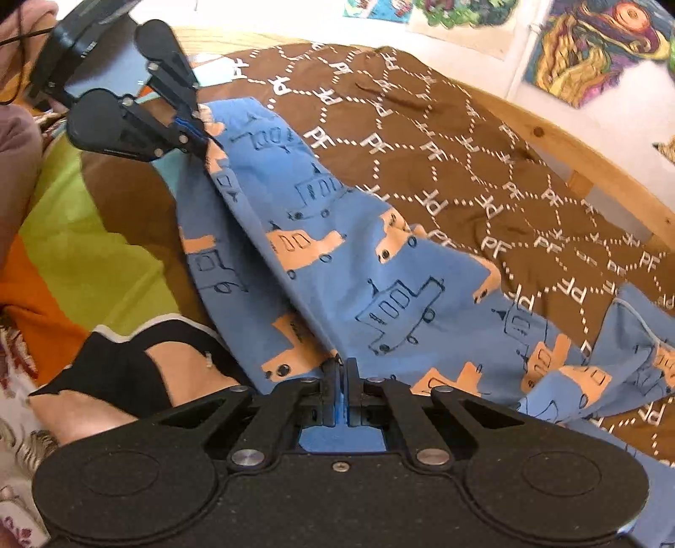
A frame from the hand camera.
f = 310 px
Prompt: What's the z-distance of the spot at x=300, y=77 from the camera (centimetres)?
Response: 35 centimetres

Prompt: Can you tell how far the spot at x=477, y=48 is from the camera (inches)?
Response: 19 inches

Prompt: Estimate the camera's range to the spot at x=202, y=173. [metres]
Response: 0.25 metres

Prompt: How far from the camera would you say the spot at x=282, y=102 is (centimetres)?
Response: 34 centimetres

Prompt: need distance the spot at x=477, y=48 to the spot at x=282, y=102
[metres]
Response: 0.48 metres

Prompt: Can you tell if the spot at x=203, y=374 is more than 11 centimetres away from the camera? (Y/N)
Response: Y

